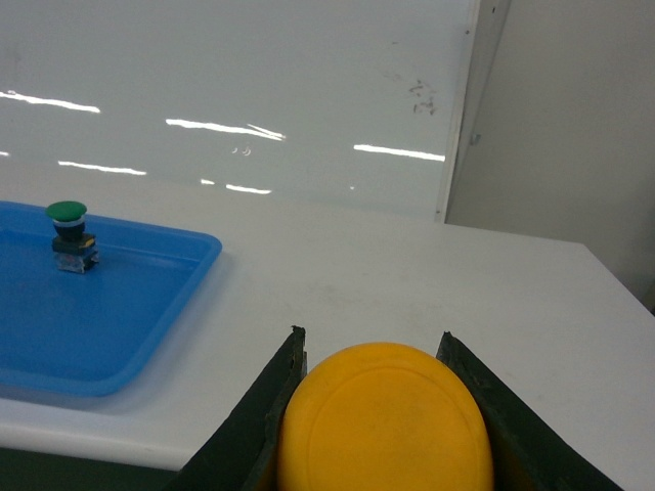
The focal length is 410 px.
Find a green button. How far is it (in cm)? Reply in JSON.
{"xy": [64, 210], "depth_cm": 43.8}
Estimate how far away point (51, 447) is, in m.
0.31
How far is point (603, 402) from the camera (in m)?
0.42
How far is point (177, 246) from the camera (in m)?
0.52
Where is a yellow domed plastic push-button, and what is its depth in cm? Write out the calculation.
Position in the image: (381, 418)
Edge pixels: (284, 416), (481, 416)
Apparent span = 481 - 284 = 197 px
Real span ≈ 3.5 cm
Depth = focal length · real span / apparent span = 410 · 3.5 / 197 = 7.3 cm
